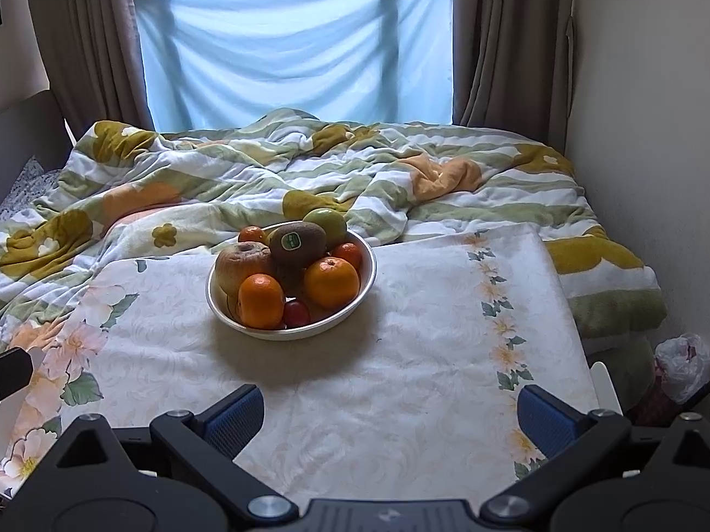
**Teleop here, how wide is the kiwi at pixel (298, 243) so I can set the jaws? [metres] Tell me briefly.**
Something like 0.062 m.

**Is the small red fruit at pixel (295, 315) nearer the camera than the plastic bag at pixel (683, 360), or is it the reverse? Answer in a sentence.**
The closer one is the small red fruit.

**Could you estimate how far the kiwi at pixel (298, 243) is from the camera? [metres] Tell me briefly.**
0.417 m from the camera.

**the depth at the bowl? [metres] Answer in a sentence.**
I'd estimate 0.422 m.

